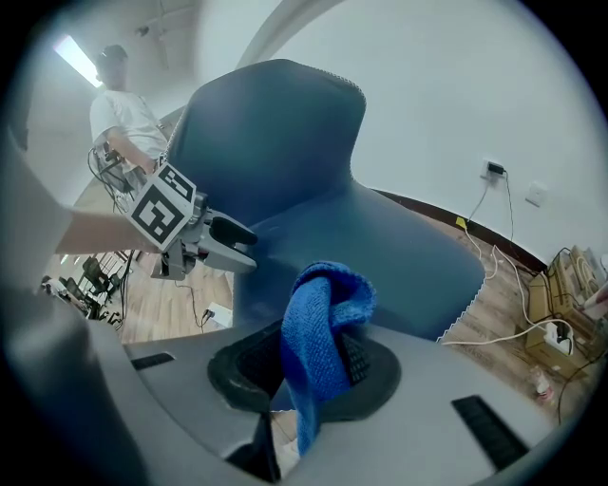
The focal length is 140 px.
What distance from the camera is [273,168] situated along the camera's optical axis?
0.308m

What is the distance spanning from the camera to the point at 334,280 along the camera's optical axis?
0.100 metres

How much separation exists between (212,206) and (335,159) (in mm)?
334

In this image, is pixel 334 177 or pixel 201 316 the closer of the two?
pixel 334 177

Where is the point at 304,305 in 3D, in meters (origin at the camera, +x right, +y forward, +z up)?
(-0.002, 0.079, -0.036)

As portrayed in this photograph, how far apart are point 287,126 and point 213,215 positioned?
0.795ft

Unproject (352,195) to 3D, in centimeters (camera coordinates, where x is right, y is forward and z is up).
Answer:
(11.1, 33.3, 11.9)

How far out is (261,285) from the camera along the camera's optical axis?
221mm

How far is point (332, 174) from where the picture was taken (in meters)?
0.362

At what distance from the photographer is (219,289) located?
0.810 metres

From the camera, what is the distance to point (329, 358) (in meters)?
0.061

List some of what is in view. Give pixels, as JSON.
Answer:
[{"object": "white shirt", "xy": [123, 114]}]

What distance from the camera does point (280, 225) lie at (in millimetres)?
329

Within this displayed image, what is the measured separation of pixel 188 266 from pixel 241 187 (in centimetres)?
21.4

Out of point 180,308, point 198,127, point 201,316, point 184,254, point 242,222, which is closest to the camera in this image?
point 184,254

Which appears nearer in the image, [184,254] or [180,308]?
[184,254]

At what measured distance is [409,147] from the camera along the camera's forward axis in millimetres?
602

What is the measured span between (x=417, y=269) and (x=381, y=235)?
79 mm
